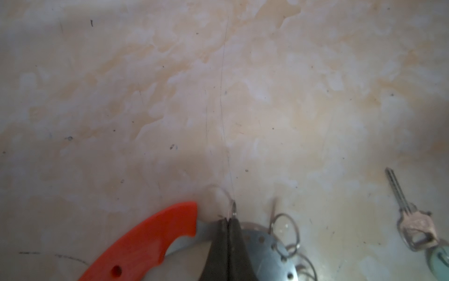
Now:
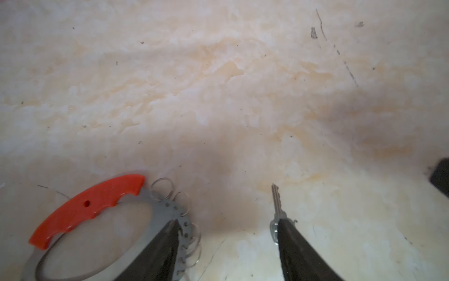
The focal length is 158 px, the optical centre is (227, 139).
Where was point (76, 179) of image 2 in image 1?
[84, 228]
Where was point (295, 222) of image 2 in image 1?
[428, 215]
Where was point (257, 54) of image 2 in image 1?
out of view
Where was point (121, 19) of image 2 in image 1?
out of view
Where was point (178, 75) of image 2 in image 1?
[200, 29]
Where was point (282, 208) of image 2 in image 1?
[407, 200]
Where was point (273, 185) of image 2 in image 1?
[388, 170]
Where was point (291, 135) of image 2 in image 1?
[392, 94]
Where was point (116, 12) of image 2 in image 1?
out of view
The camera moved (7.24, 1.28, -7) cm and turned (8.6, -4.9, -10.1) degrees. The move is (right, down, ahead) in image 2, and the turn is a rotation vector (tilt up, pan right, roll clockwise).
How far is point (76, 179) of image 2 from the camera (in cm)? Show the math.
In image 1: (84, 228)
Lens distortion: small, but non-square pixels can throw off triangulation
Estimated depth ≈ 17.8 cm
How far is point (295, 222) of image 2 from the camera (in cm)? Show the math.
In image 1: (428, 215)
Lens distortion: small, but non-square pixels can throw off triangulation
Estimated depth ≈ 16.1 cm
